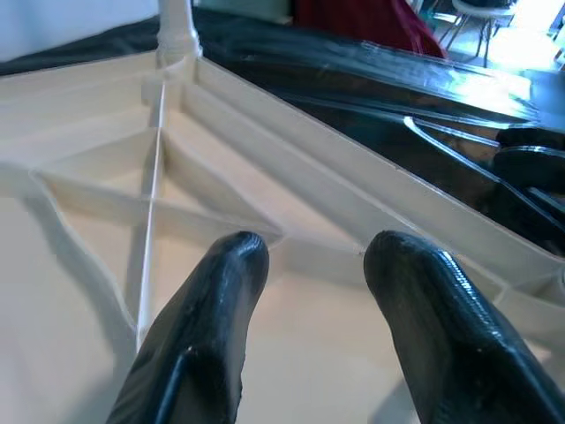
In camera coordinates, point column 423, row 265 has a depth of 7.4 centimetres.
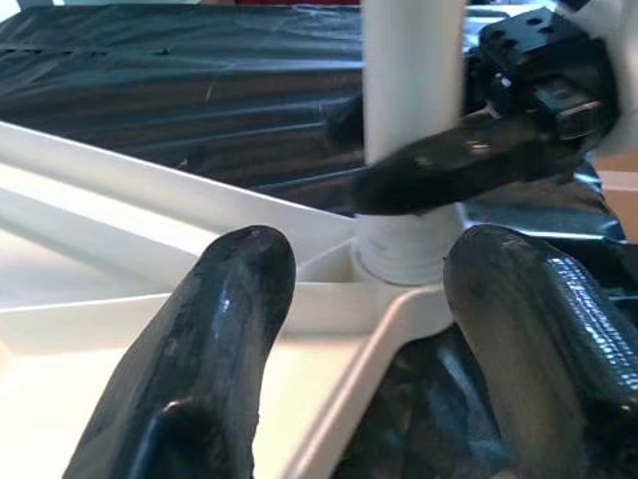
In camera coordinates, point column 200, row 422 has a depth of 6.0 centimetres.
